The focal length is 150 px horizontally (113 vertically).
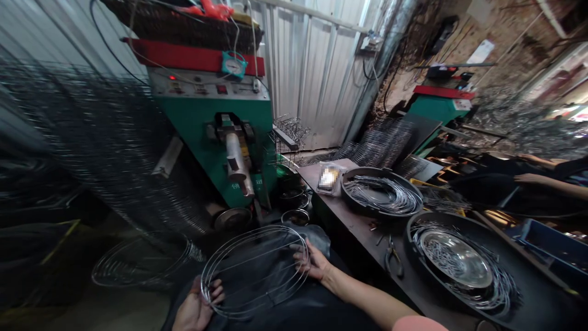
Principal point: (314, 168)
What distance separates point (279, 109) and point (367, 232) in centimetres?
125.6

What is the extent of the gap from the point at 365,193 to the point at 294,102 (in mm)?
1087

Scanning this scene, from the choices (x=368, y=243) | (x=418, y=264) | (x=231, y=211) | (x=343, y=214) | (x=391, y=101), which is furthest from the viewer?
(x=391, y=101)

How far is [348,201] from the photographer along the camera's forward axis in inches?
28.25

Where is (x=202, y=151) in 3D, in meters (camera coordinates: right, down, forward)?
(-0.476, -0.097, 0.620)

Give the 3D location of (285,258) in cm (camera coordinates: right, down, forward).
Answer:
(-8.7, 36.3, 44.3)

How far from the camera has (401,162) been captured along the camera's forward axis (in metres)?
1.632

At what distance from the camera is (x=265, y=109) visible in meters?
0.594

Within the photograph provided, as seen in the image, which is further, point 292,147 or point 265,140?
point 265,140

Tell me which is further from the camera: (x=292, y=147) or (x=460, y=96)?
(x=460, y=96)

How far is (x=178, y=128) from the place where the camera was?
532 millimetres

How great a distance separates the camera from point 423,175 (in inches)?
63.46

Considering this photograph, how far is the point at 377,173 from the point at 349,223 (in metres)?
0.429

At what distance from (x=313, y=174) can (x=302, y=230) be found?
0.396m

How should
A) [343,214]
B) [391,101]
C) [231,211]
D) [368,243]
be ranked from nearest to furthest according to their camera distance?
1. [368,243]
2. [343,214]
3. [231,211]
4. [391,101]

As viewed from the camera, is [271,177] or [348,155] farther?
[348,155]

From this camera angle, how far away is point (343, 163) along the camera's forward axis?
3.342 ft

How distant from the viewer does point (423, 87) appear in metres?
1.264

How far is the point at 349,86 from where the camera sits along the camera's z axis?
1.296 metres

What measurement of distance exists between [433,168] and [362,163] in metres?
0.834

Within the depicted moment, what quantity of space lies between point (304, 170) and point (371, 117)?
70.35 inches

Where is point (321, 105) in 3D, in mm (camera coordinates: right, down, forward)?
(64, -763, 1342)

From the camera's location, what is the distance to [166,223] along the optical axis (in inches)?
27.79
